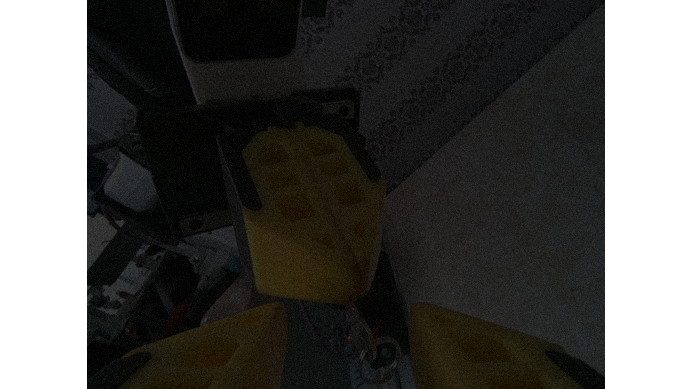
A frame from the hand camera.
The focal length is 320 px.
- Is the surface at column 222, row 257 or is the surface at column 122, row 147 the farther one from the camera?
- the surface at column 222, row 257
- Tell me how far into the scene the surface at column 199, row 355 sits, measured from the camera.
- 70 mm
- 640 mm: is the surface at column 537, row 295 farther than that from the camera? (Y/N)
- N
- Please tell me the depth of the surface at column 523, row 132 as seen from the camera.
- 501 mm
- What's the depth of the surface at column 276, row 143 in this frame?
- 116 mm
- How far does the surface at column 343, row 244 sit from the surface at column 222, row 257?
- 893 mm
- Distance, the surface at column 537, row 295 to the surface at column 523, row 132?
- 271 mm
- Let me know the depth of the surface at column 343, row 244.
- 94 mm
